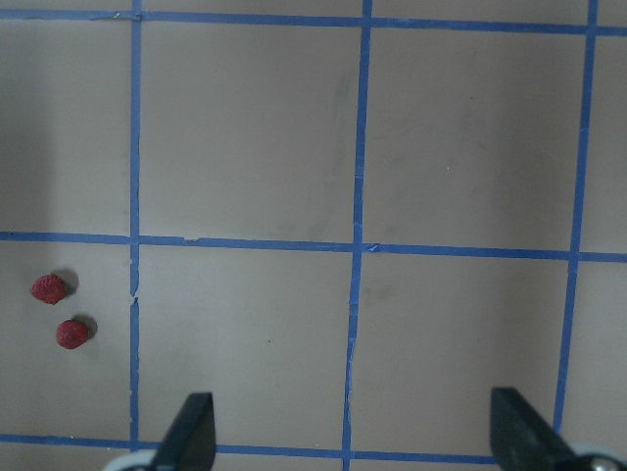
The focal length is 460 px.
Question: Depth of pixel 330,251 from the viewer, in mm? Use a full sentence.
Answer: Pixel 330,251 is at a depth of 498 mm.

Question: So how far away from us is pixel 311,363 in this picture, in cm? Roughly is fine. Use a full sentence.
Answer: The distance from the camera to pixel 311,363 is 51 cm.

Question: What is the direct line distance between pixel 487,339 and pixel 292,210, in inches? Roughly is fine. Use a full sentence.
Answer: The 3D distance between pixel 487,339 and pixel 292,210 comes to 10 in.

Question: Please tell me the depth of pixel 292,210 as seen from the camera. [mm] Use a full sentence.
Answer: The z-distance from the camera to pixel 292,210 is 495 mm.

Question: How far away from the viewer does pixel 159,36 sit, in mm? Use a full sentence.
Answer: Relative to the camera, pixel 159,36 sits at a depth of 482 mm.

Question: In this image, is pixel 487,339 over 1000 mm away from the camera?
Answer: No

